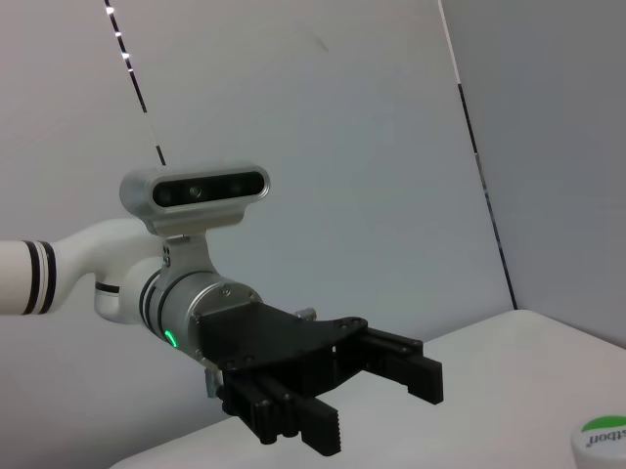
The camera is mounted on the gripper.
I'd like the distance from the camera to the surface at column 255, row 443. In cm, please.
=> 68.1cm
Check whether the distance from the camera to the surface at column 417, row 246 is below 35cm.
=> no
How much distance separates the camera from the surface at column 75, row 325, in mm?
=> 707mm
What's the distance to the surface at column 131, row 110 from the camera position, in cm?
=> 68.2cm
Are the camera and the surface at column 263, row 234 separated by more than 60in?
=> no
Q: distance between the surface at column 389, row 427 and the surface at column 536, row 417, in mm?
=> 147mm
